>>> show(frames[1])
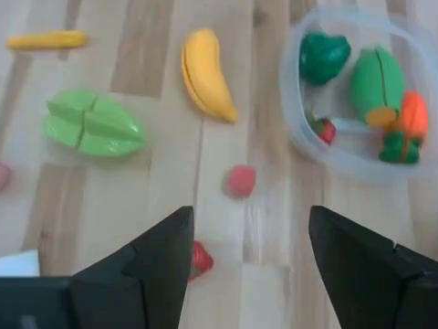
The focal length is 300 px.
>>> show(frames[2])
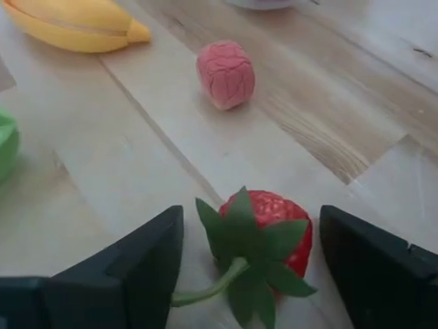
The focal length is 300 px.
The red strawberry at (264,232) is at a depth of 79 millimetres.
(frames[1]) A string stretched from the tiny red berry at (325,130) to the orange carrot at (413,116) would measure 93 millimetres.
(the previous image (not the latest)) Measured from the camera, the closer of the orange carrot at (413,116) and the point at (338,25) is the orange carrot at (413,116).
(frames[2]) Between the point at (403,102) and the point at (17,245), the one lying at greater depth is the point at (403,102).
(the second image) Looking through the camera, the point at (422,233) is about 109 millimetres away.
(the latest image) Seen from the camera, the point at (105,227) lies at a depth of 113 millimetres.
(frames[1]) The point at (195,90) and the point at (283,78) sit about 81 millimetres from each other.
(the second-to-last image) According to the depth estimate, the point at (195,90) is 272 millimetres from the camera.
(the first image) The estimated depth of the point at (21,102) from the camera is 264 millimetres.
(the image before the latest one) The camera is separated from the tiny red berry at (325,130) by 264 millimetres.
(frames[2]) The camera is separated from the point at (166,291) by 84 millimetres.
